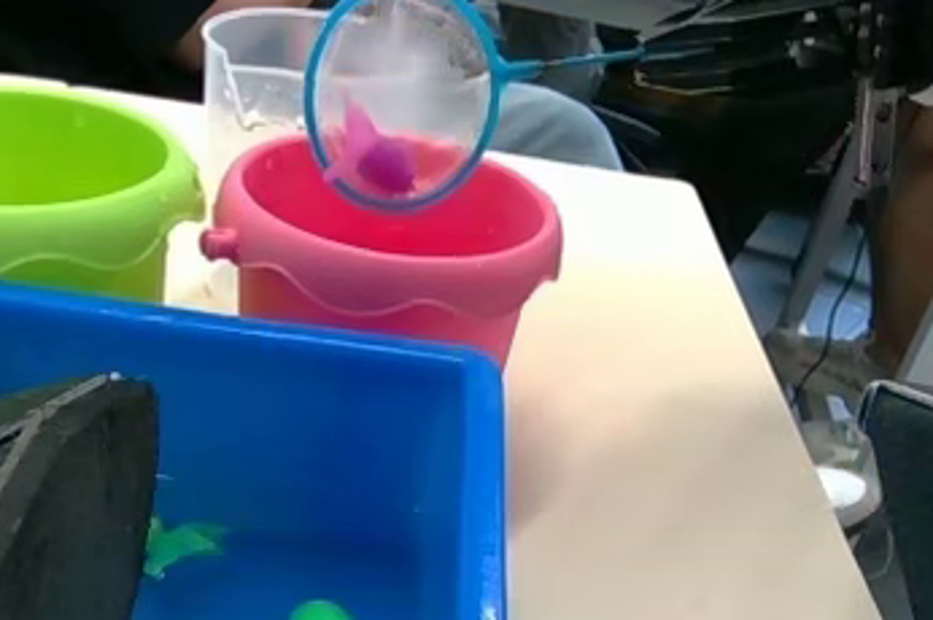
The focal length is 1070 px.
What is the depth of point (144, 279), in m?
0.335
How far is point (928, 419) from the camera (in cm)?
8.9
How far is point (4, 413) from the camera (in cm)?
7.8
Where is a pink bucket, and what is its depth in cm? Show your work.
Position in the image: (446, 273)
Opposite edges: (214, 208), (553, 275)
Span in the image = sqrt((553 - 214)**2 + (275 - 208)**2) = 346 px
Physical span ~ 11.1 cm
Distance from the camera = focal length * physical span / span in the image = 1070 * 11.1 / 346 = 34.3 cm
